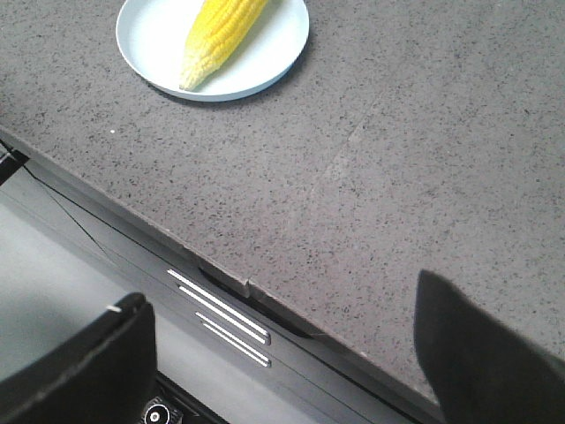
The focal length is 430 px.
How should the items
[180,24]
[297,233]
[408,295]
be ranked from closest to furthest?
[408,295] < [297,233] < [180,24]

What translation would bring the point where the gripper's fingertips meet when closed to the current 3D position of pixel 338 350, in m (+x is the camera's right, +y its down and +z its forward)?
(0.040, 0.075, 0.199)

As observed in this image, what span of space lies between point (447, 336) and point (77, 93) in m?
0.399

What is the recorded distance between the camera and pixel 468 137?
387mm

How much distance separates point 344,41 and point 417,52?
7.2cm

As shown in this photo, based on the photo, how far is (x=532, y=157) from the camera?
0.378 metres

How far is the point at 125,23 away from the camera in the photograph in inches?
16.71

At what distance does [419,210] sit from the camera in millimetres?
352

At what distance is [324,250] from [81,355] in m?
0.262

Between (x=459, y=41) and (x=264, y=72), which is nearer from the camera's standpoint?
(x=264, y=72)

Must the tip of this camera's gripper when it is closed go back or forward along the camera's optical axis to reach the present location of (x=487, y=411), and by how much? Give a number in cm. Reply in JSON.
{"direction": "back", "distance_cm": 3.4}

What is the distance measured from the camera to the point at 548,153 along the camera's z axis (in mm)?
380

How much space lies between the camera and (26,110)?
1.284 feet

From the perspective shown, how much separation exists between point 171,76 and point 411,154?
230mm

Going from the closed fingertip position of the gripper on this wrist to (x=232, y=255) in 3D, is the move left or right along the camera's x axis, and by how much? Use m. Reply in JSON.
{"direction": "left", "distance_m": 0.039}

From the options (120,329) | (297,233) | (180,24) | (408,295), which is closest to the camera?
(120,329)

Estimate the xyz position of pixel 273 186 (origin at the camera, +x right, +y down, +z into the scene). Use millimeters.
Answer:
(-5, -12, 360)

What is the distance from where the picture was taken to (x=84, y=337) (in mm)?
89

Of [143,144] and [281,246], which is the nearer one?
[281,246]

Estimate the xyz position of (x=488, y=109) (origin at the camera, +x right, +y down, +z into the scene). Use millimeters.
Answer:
(192, -84, 402)

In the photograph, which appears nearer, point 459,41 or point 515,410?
point 515,410

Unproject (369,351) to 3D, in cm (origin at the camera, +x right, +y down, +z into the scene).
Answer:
(6.2, 10.3, 30.0)

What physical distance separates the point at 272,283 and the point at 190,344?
2.564ft

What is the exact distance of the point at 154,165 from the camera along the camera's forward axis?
367 mm

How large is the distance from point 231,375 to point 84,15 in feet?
2.650

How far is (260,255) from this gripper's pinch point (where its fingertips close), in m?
0.216

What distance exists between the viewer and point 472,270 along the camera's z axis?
32.9 cm
